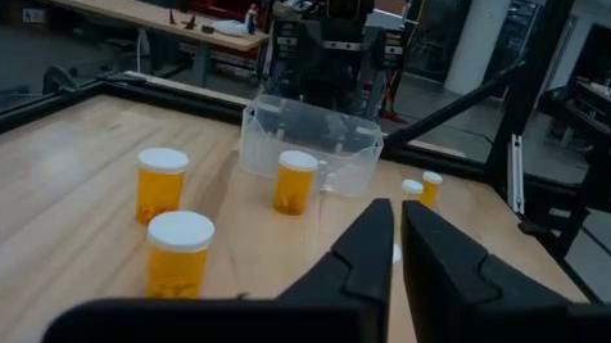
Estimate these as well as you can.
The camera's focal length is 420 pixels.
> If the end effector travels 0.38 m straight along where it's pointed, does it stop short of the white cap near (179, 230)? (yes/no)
no
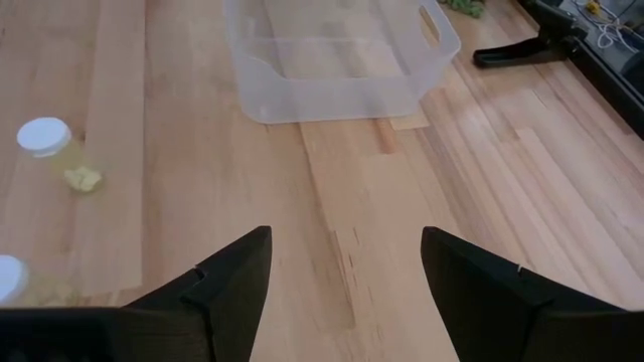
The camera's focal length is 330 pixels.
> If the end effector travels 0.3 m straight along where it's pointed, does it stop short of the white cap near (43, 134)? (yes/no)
no
